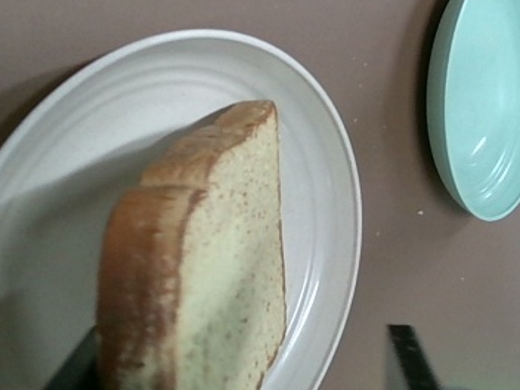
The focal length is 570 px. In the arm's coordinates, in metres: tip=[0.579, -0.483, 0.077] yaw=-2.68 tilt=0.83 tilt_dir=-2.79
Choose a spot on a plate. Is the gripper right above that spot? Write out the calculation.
Plate: pixel (14, 297)
Where the gripper would land: (253, 347)
Offset right in the image ≈ -0.038 m
Offset up in the image ≈ 0.007 m
Image right, in the arm's axes = (cos(yaw), sin(yaw)) = (cos(-2.68), sin(-2.68)) = (-0.895, -0.445)
Image up, in the arm's axes = (-sin(yaw), cos(yaw)) = (0.445, -0.895)
Move = offset right × image right + offset up × image up = -0.038 × (-0.895, -0.445) + 0.007 × (0.445, -0.895) = (0.037, 0.011) m
New position = tip + move = (0.579, -0.483) + (0.037, 0.011) = (0.616, -0.472) m
Distance to move = √(0.037² + 0.011²) = 0.039 m
Lined up (within 0.02 m)? 0.039 ≥ 0.02, so no
